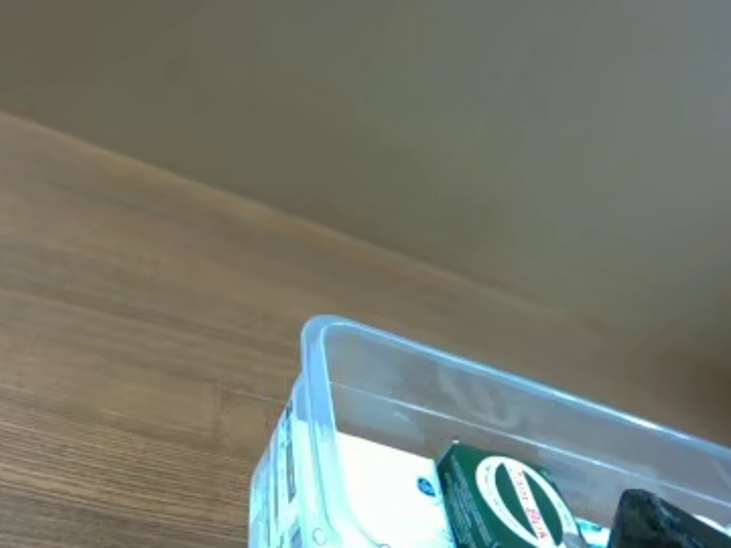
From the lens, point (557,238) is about 70.9 centimeters away.
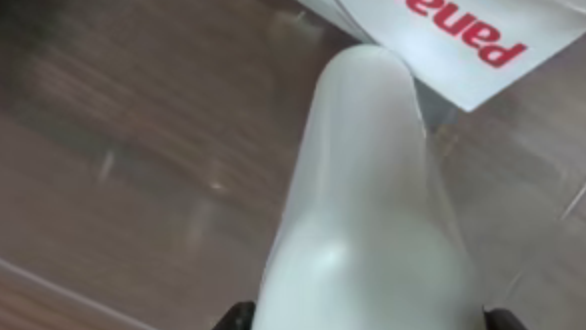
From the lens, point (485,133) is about 18.8 centimeters away.
